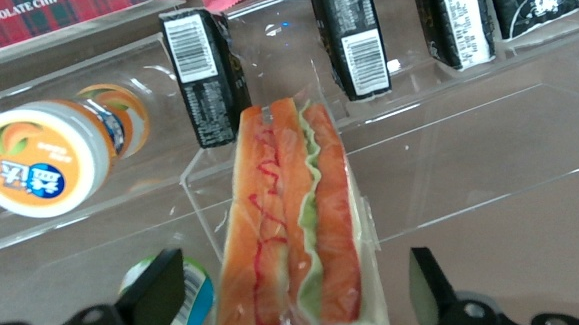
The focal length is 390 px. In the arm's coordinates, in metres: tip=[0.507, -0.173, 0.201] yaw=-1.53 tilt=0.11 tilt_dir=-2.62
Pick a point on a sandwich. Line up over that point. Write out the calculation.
Sandwich: at (295, 229)
Where the gripper would land: (300, 251)
Error right in the image ≈ 0.000 m
Error up in the image ≈ 0.018 m
Image right, in the arm's axes = (cos(yaw), sin(yaw)) = (cos(-1.53), sin(-1.53)) = (0.041, -0.999)
Image up, in the arm's axes = (-sin(yaw), cos(yaw)) = (0.999, 0.041)
Move = error right × image right + error up × image up = 0.000 × (0.041, -0.999) + 0.018 × (0.999, 0.041) = (0.018, 0.001) m
New position = tip + move = (0.507, -0.173) + (0.018, 0.001) = (0.525, -0.172) m
Length of the move = √(0.018² + 0.001²) = 0.018 m
Lined up to begin with (within 0.02 m)? 0.018 < 0.02, so yes
